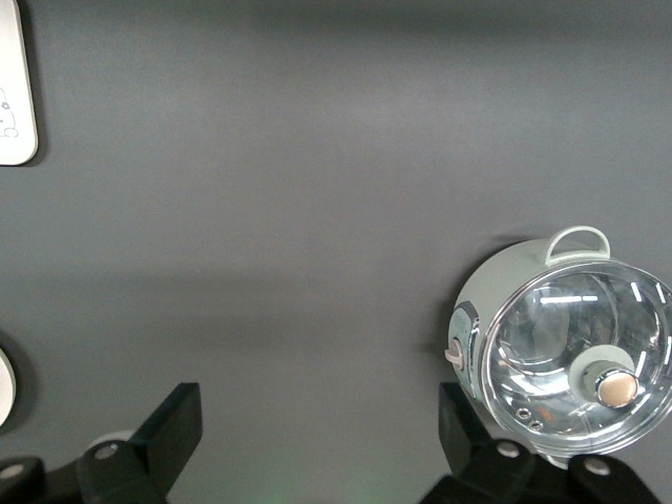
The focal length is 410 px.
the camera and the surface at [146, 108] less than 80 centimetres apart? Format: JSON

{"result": true}

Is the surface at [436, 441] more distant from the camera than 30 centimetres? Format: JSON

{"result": true}

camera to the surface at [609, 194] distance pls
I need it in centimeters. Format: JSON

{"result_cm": 54.8}

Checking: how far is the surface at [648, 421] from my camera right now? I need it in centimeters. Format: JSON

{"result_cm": 47.4}

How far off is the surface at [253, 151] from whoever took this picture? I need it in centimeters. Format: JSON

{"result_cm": 53.6}

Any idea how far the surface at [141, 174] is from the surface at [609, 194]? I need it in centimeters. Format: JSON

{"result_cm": 63.4}

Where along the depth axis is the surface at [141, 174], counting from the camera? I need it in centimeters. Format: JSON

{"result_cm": 54.2}

